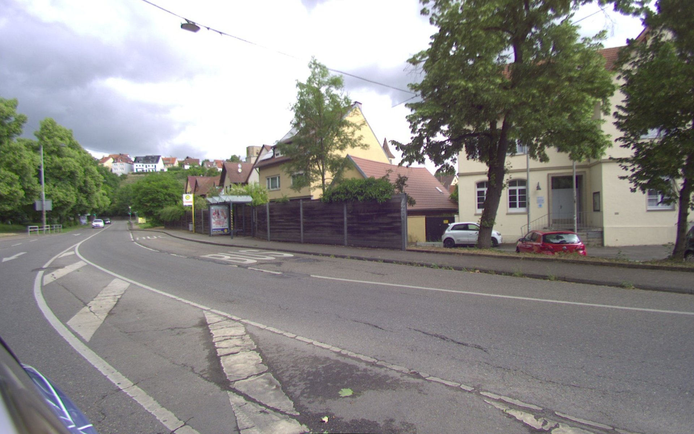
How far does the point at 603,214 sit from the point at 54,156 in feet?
203

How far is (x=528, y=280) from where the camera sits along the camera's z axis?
26.0 ft

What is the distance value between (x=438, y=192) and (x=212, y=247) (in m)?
24.2

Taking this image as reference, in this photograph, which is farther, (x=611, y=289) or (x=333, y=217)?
(x=333, y=217)

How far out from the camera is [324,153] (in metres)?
17.5

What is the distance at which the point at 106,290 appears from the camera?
7.93 metres

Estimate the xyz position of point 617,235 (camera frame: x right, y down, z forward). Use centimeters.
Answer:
(1483, 106, 1938)

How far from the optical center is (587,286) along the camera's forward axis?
7.11 metres

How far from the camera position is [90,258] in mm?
15170

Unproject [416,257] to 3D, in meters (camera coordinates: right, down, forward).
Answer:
(2.42, 1.30, 11.61)

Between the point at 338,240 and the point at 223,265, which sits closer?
the point at 223,265

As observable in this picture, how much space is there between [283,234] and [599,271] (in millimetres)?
13862

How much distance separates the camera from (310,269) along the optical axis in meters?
10.5

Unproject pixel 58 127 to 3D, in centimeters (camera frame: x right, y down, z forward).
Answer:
(-4650, -1410, 5915)

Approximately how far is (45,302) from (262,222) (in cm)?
1434

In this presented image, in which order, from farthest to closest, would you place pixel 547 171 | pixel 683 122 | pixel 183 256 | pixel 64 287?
pixel 547 171 > pixel 183 256 > pixel 683 122 > pixel 64 287

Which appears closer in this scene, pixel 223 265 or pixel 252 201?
pixel 223 265

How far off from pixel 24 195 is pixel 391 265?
4192 centimetres

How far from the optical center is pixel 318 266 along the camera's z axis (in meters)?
11.1

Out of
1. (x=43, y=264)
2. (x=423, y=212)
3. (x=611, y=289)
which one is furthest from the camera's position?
(x=423, y=212)

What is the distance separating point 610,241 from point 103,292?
22.9 metres

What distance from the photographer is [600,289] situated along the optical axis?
270 inches

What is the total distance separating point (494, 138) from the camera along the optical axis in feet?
46.8
